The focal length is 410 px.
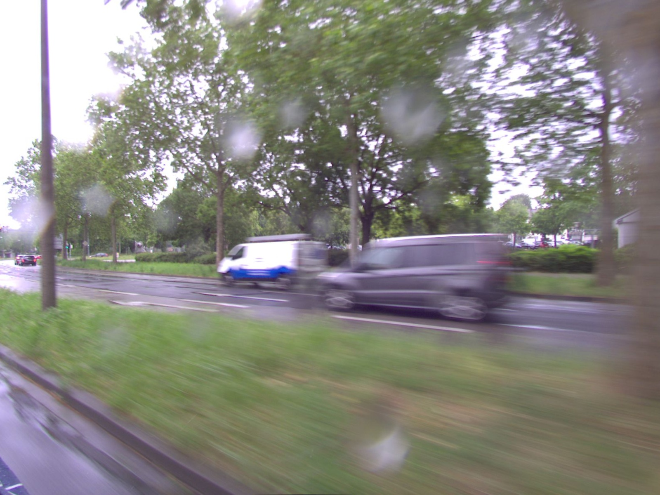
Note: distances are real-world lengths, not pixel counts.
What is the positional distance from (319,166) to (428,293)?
1841cm

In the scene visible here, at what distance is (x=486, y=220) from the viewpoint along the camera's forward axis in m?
25.0

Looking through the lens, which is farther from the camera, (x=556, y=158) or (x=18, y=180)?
(x=18, y=180)

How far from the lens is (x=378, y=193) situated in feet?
106

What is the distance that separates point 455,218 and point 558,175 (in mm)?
5903

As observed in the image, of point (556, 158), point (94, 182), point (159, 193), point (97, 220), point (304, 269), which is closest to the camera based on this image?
point (304, 269)

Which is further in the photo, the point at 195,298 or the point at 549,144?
the point at 549,144

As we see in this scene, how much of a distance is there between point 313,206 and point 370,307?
22.7 meters

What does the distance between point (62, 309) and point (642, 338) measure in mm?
10874

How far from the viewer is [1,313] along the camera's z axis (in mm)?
8188

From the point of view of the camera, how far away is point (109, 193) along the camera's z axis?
1411 inches

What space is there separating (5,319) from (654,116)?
9.88 m

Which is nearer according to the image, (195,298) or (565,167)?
(195,298)

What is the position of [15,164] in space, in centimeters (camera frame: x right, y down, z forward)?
(-4471, -1145, 5591)

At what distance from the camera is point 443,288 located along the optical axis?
28.7 ft

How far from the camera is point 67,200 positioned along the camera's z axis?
4044 centimetres

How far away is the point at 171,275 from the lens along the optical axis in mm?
27501

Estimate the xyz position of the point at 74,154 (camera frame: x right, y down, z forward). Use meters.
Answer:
(-23.14, -8.24, 36.03)

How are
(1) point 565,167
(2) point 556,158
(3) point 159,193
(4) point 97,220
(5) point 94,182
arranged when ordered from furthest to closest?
1. (4) point 97,220
2. (3) point 159,193
3. (5) point 94,182
4. (2) point 556,158
5. (1) point 565,167

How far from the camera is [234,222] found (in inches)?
2002

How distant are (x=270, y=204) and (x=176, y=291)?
78.7ft

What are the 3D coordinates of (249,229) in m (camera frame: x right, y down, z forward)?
(-10.25, -2.17, 51.65)

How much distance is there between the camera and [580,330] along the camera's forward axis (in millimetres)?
7545
